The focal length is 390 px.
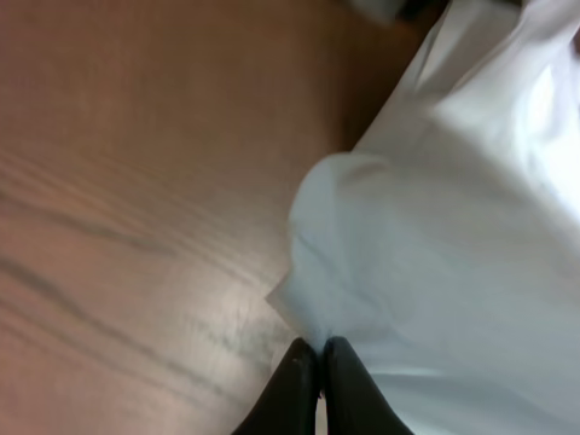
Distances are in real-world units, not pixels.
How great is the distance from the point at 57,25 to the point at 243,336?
8.73 inches

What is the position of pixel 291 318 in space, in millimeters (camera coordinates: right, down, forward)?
(2, 65, 252)

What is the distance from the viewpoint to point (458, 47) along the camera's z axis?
226 mm

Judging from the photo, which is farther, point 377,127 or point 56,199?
point 56,199

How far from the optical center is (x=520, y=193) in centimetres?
23.2

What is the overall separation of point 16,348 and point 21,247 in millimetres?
68

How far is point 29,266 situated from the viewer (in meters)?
0.263

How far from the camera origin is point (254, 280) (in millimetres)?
253

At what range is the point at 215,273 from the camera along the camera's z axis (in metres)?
0.254

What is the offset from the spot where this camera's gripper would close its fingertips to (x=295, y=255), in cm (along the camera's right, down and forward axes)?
(-0.3, -1.0, 15.2)

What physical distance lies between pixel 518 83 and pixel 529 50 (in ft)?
0.066

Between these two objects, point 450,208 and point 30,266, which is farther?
point 30,266

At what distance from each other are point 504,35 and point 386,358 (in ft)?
0.690

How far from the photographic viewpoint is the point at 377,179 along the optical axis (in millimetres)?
240

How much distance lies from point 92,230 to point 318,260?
144mm

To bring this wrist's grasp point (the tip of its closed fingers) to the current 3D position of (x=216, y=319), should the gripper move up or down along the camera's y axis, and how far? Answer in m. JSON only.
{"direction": "down", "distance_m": 0.032}

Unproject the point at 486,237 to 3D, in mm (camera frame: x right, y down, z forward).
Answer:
(125, 13, 240)

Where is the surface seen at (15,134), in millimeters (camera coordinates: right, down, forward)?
(-169, -51, 254)

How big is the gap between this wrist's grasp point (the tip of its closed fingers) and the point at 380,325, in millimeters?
164

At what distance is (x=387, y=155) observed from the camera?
9.39 inches

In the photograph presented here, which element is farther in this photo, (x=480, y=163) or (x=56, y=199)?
(x=56, y=199)

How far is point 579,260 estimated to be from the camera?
235 millimetres

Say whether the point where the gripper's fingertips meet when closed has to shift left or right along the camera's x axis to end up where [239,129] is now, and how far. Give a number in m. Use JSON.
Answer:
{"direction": "left", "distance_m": 0.037}

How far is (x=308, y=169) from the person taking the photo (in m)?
0.243

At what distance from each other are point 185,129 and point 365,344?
0.577ft
